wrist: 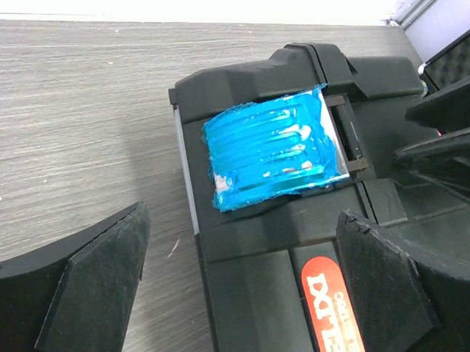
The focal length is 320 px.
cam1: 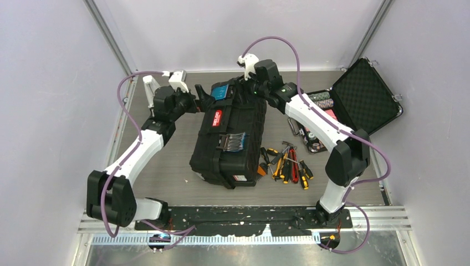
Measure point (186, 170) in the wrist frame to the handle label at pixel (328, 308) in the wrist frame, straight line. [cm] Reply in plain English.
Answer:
Measured point to point, point (186, 170) in the wrist frame and the handle label at pixel (328, 308) in the wrist frame are 12.7 centimetres apart.
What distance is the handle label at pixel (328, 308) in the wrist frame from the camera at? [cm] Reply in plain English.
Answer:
The handle label at pixel (328, 308) in the wrist frame is at a depth of 18.2 centimetres.
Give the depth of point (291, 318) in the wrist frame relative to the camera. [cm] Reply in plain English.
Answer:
The depth at point (291, 318) in the wrist frame is 18.3 centimetres.
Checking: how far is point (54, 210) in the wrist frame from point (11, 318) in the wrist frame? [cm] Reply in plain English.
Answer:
Point (54, 210) in the wrist frame and point (11, 318) in the wrist frame sit about 30.0 centimetres from each other.
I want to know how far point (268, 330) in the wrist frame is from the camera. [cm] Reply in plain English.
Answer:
Point (268, 330) in the wrist frame lies at roughly 18.2 centimetres from the camera.
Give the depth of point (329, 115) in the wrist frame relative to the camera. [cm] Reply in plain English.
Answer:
Looking through the camera, point (329, 115) in the wrist frame is about 21.0 centimetres away.
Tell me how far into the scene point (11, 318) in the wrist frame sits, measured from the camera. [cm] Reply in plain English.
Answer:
The depth of point (11, 318) in the wrist frame is 6.4 centimetres.
